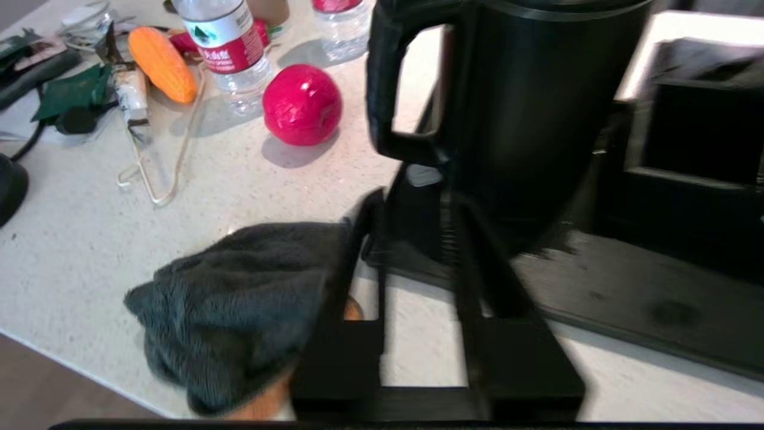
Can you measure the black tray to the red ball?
318 mm
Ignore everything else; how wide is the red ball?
77 mm
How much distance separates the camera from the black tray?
295 mm
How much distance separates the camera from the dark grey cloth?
282 mm
